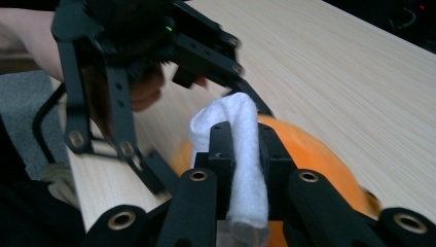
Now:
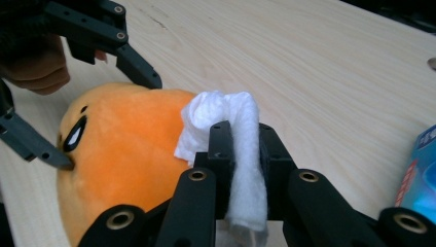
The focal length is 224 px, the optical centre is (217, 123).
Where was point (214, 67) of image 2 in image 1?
[275, 95]
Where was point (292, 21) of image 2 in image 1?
[352, 55]
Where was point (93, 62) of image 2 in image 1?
[189, 86]
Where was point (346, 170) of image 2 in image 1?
hidden
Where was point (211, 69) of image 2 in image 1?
[273, 97]
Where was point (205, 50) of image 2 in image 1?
[266, 76]
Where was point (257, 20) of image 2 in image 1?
[316, 50]
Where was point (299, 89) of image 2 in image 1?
[363, 130]
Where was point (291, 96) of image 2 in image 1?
[355, 137]
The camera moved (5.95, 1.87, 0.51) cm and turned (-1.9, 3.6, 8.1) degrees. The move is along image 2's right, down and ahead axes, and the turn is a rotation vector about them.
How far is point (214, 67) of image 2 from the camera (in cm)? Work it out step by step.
Same point in image 1: (275, 95)
Lens distortion: small
Corrected for the turn = (275, 95) rotated by (1.9, -3.6, -8.1) degrees = (256, 81)
Parallax in x = 256 − 214 = 42 px
Pixels from centre = 256 − 217 = 39 px
Depth = (focal length × move right − pixels from centre × move ahead) ÷ parallax = (224 × 5.95 − 39 × 0.51) ÷ 42 = (1332.8 − 19.89) ÷ 42 = 1312.91 ÷ 42 = 31.3 cm
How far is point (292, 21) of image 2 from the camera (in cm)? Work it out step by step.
Same point in image 1: (352, 55)
Lens distortion: small
Corrected for the turn = (352, 55) rotated by (1.9, -3.6, -8.1) degrees = (324, 32)
Parallax in x = 324 − 292 = 32 px
Pixels from centre = 324 − 217 = 107 px
Depth = (focal length × move right − pixels from centre × move ahead) ÷ parallax = (224 × 5.95 − 107 × 0.51) ÷ 32 = (1332.8 − 54.57) ÷ 32 = 1278.23 ÷ 32 = 39.9 cm
